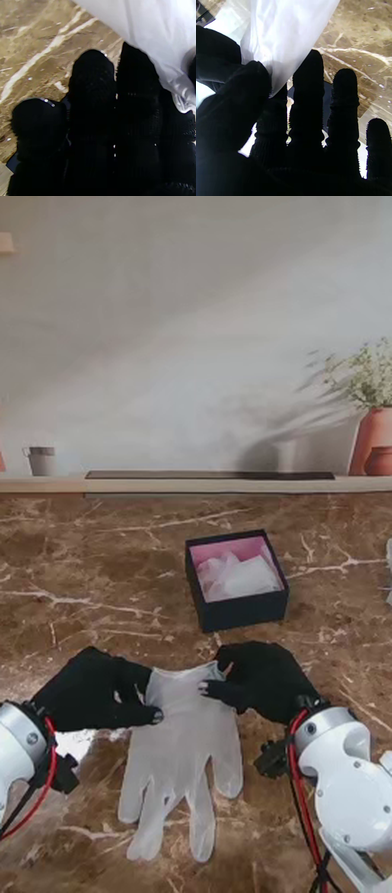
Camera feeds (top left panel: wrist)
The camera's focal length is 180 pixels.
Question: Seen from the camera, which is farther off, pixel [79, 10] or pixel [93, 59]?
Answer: pixel [79, 10]

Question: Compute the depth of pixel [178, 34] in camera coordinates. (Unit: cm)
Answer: 9.1

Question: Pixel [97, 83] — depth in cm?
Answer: 8.1

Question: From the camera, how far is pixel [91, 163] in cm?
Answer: 8.2

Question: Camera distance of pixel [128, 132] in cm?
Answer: 8.3

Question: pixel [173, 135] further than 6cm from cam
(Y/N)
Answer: Y

